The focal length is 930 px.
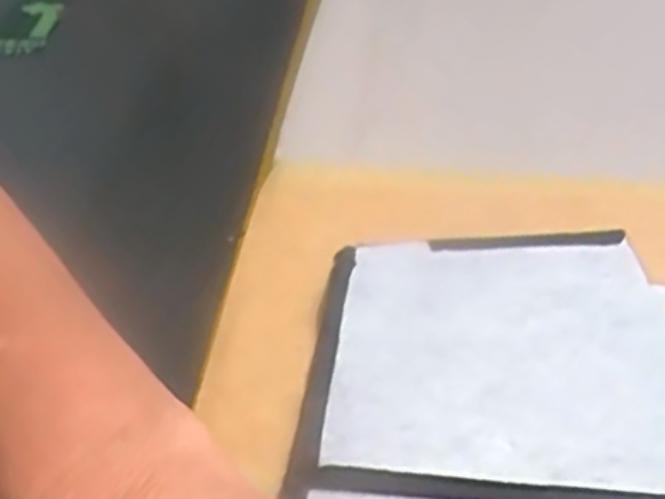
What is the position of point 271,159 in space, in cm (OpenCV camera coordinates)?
(-3.0, -4.3, 46.1)

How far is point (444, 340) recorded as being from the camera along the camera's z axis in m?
0.352

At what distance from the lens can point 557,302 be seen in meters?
0.362

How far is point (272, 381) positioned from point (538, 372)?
97mm

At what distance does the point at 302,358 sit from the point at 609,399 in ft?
0.368

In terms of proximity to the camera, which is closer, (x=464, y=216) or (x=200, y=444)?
(x=200, y=444)

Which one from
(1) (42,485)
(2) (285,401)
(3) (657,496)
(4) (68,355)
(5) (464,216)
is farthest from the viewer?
(5) (464,216)

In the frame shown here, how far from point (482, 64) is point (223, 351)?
59.6cm

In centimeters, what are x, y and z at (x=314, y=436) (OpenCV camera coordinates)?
(-0.6, 6.4, 31.8)

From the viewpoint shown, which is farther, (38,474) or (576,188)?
(576,188)

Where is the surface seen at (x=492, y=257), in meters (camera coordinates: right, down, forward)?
(0.066, 0.003, 0.383)

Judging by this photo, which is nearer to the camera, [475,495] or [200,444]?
[200,444]

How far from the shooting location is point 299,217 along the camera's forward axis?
0.416 m

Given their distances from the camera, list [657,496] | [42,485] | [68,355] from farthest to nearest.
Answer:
[657,496] > [68,355] > [42,485]

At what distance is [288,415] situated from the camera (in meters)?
0.325

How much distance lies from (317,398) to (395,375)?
2.9cm

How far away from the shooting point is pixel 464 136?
0.918 metres

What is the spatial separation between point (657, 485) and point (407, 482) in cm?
8.0

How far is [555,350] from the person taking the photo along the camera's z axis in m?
0.344

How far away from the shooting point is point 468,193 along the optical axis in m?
0.415

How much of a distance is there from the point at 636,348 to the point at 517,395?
0.164 feet

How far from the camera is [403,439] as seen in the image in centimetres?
31.0

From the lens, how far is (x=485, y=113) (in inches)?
35.38
